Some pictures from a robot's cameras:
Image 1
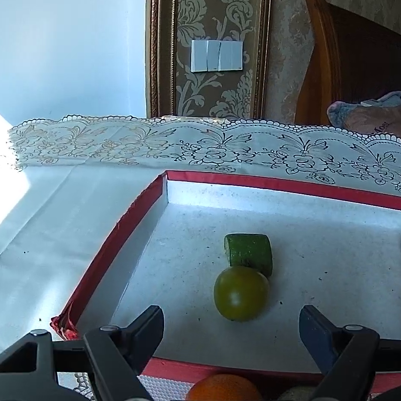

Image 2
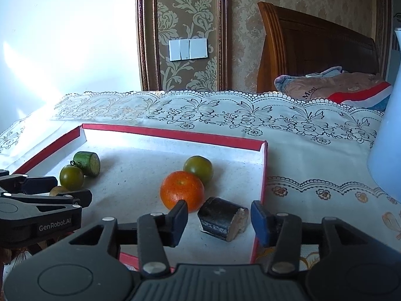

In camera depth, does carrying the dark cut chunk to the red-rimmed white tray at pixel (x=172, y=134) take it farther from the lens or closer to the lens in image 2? farther
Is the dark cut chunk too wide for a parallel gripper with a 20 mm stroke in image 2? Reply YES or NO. YES
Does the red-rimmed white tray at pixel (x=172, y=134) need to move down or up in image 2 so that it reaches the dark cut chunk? down
